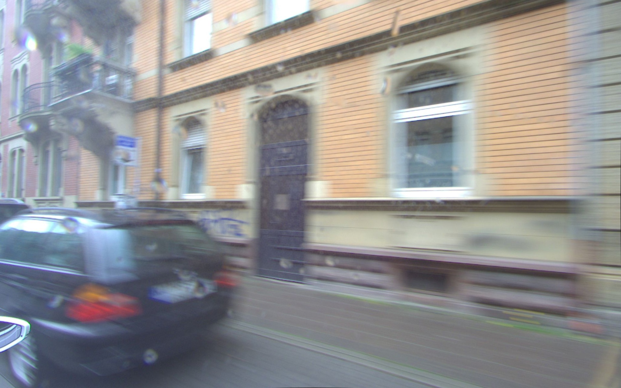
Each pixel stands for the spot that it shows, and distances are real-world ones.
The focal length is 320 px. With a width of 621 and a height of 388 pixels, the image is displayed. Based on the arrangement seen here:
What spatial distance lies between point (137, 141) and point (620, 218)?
9.59 m

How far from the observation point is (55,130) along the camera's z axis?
11012mm

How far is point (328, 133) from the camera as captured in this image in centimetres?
576

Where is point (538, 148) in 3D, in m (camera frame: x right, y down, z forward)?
(2.95, -0.65, 4.12)

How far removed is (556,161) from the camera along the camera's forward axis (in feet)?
13.2

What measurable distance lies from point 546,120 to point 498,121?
1.80ft

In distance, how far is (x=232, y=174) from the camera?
23.1 ft

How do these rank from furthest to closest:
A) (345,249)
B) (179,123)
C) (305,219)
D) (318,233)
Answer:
(179,123)
(305,219)
(318,233)
(345,249)

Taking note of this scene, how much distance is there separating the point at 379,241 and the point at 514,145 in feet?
7.56

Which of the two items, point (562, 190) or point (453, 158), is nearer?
point (562, 190)

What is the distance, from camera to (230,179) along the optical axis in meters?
7.06

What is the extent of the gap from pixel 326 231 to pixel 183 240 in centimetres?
262

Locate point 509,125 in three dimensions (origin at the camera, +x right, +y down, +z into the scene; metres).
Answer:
(2.69, -0.96, 4.31)

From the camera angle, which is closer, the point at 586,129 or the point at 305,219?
the point at 586,129

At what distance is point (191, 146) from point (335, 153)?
173 inches

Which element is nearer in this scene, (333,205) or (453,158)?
(453,158)

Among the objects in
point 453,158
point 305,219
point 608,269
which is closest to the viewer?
point 608,269

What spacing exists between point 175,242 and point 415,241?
11.2 ft

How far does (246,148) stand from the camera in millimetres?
6823

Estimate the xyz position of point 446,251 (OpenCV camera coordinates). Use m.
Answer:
(1.98, 0.72, 4.65)

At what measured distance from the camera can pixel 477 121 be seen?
450 cm

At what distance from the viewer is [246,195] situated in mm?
6783

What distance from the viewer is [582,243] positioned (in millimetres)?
3833
